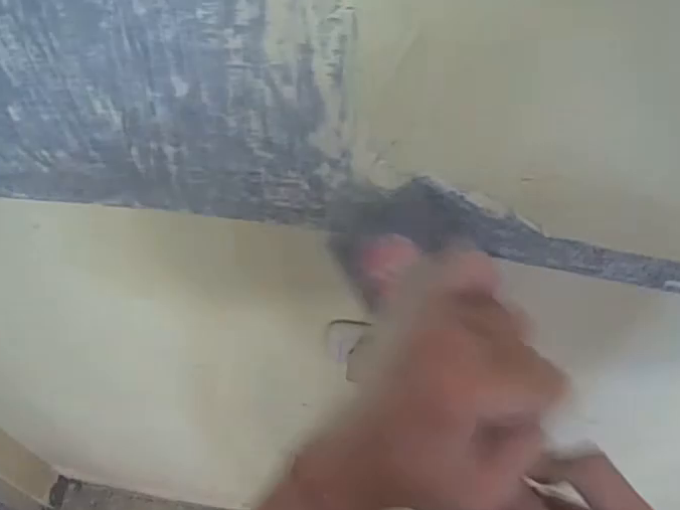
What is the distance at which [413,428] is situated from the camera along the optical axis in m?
0.23

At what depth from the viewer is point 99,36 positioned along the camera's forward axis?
20.6cm

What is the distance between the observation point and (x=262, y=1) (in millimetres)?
190

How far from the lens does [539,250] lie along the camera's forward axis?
277mm

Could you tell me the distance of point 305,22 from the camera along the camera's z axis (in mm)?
194

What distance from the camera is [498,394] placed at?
0.22 metres

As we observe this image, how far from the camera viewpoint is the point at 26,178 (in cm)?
28.3

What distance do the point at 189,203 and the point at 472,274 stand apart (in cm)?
13.4

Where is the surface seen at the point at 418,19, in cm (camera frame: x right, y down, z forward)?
(2.4, -7.6, 18.9)

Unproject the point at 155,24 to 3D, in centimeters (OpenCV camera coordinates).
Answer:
(-6.5, -8.2, 20.1)

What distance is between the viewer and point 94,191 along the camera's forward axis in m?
0.28

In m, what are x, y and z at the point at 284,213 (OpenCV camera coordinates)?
(-0.025, -0.019, 0.283)

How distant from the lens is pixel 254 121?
0.774ft
